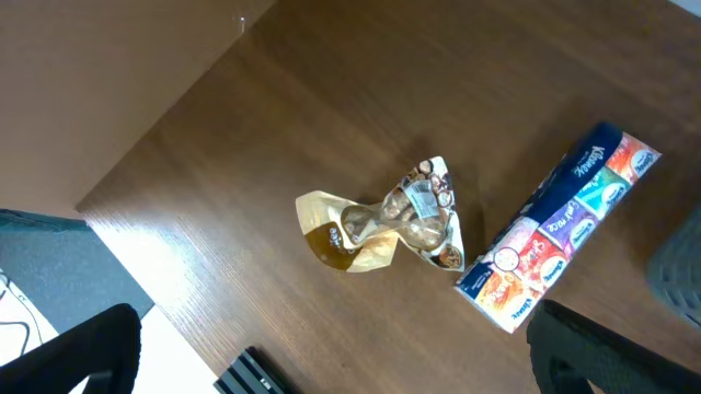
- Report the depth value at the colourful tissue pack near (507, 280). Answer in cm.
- It's roughly 40 cm from the lens.
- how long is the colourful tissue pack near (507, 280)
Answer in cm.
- I'd guess 27 cm.
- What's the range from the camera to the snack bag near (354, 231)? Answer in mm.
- Roughly 443 mm from the viewpoint.
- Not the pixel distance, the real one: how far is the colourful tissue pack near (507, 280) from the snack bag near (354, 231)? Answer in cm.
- It comes to 18 cm.
